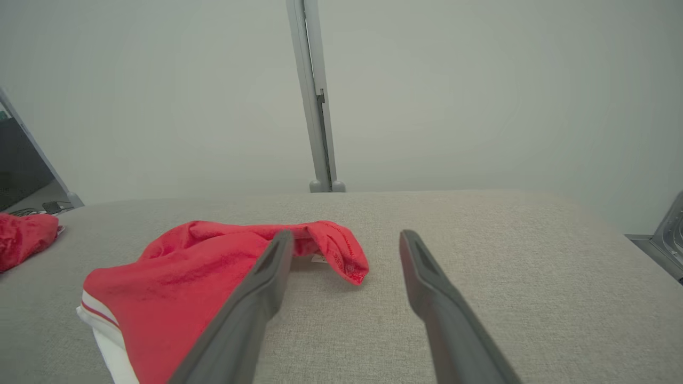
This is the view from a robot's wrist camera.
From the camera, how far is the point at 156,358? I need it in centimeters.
20 cm
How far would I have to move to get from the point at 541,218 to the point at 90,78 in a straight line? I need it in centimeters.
118 cm
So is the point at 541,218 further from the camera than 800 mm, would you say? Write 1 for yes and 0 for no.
0
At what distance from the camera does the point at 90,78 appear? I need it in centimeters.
75 cm
